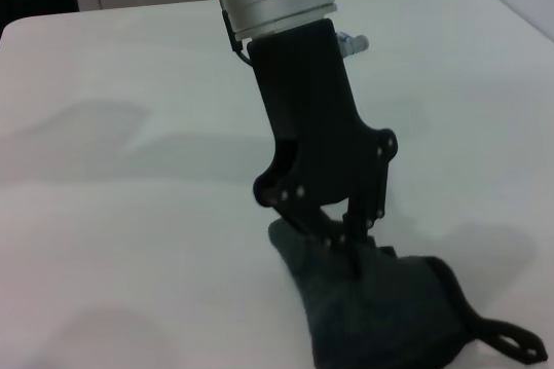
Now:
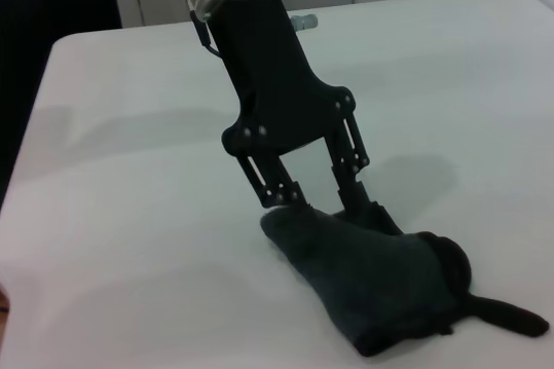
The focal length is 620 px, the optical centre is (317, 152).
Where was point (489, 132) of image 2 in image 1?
[436, 119]
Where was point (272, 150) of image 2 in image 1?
moved
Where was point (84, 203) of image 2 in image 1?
[37, 189]
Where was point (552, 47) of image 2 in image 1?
[498, 38]
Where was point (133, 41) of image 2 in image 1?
[87, 27]
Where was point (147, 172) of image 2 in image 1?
[101, 158]
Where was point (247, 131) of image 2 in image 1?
moved
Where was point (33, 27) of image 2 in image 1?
out of view
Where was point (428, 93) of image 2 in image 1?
[379, 81]
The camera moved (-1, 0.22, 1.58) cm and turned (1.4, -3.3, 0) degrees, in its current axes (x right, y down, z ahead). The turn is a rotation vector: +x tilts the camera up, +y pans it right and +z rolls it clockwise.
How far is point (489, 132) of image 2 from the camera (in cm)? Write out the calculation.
In image 1: (436, 119)
Lens distortion: small
Corrected for the turn = (436, 119) rotated by (-1.4, 3.3, 0) degrees = (473, 134)
Disparity in x = 473 - 489 = -16 px
Pixels from centre = 473 - 317 = 156 px
Depth = (focal length * move right - pixels from centre * move ahead) / disparity = (620 * (-1) - 156 * 1.58) / (-16) = (-620 - 246.48) / (-16) = -866.48 / (-16) = 54.2 cm
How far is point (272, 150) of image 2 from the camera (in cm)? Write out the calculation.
In image 1: it moved, so can't triangulate
Depth ≈ 36.9 cm
